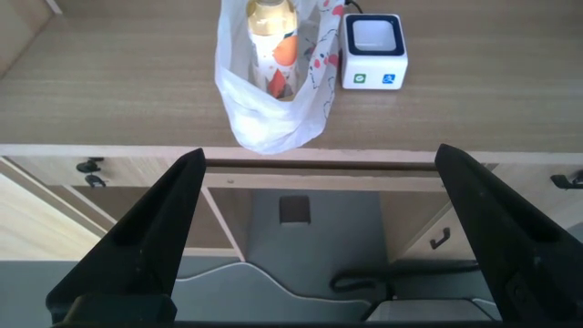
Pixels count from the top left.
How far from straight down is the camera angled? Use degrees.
34
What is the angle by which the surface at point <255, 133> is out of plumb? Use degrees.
18
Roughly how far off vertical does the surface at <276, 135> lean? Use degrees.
5
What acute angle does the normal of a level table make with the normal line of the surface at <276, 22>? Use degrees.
73
